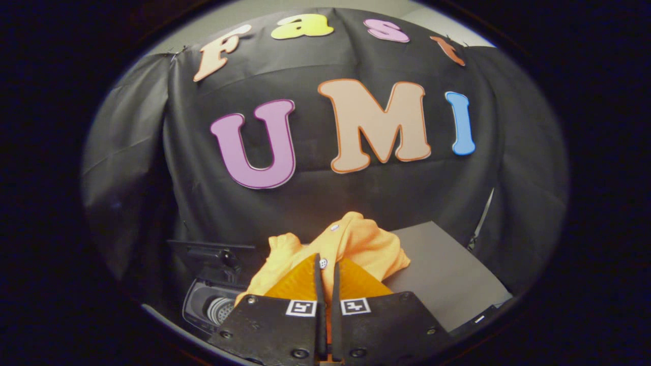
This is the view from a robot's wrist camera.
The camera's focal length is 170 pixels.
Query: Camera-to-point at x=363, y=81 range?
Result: 0.365m.
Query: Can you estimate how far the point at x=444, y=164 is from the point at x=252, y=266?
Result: 0.691m.
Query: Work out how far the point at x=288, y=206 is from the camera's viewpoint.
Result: 0.523m.
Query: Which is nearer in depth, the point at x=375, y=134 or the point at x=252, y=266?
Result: The point at x=252, y=266.
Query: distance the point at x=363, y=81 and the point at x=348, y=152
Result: 0.247m.
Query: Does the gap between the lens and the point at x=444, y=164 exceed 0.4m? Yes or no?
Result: Yes.
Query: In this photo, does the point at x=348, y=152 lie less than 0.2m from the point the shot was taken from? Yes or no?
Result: No.
